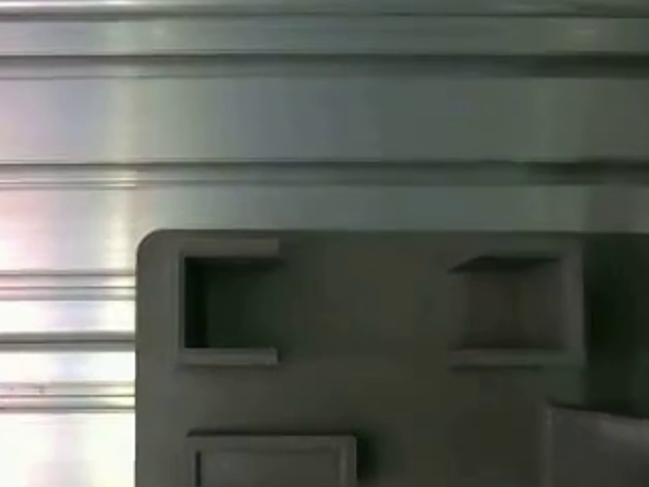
Please report the distance between the lens and the grey fixture plate at (414, 438). 28.1 centimeters
Depth to pixel (275, 43), please. 30.1 centimeters
Find the distance between pixel (324, 440) and the camera. 26.6 centimeters
Report the depth value at pixel (224, 303). 28.1 centimeters
Compute the depth of pixel (408, 148) in camera coordinates. 30.1 centimeters
how far apart the grey fixture plate at (414, 438) and pixel (355, 7) 15.7 centimeters
Could you tell me how far apart pixel (54, 445) and pixel (408, 148) really are? 16.5 centimeters
